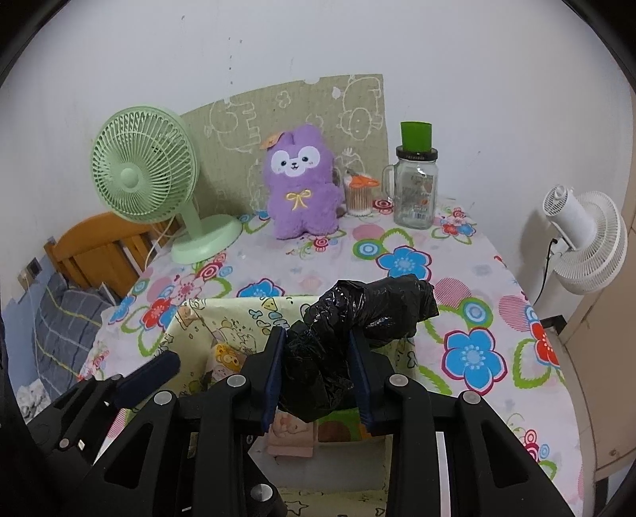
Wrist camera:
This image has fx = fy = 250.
(1) would the purple plush rabbit at (299, 186) be more than 2 inches across
Return a boolean.
Solution: True
(2) What's the depth to the green desk fan at (147, 174)? In inches, please. Roughly is fine.
Solution: 11 inches.
(3) I need the actual distance from the purple plush rabbit at (299, 186) to the green desk fan at (147, 174), not the on-screen one. In inches, please. Roughly is fine.
Solution: 10 inches.
